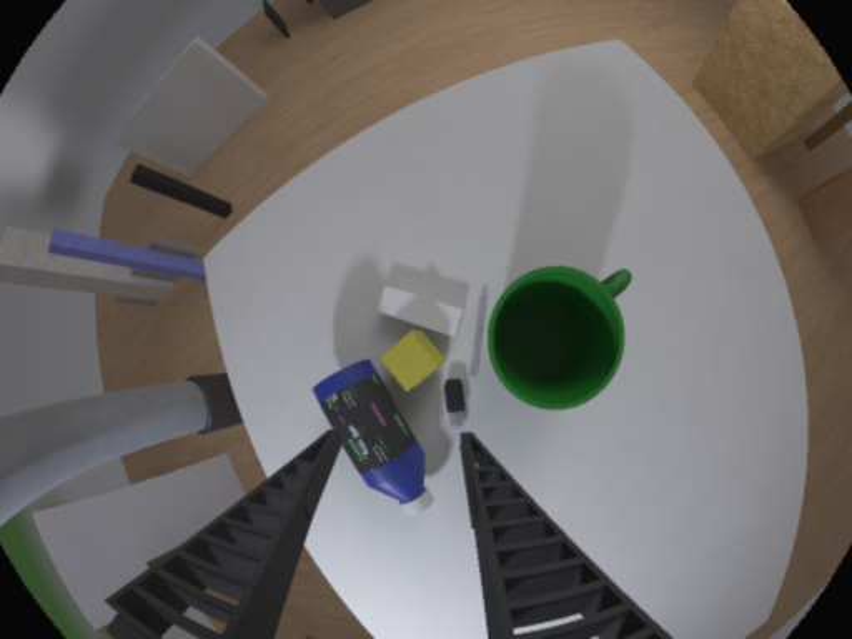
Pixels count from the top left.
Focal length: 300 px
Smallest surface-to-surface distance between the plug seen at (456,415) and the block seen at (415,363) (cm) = 1.3
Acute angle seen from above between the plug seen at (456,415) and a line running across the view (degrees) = 83
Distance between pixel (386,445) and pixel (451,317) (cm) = 11.9
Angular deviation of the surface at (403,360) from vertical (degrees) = 90
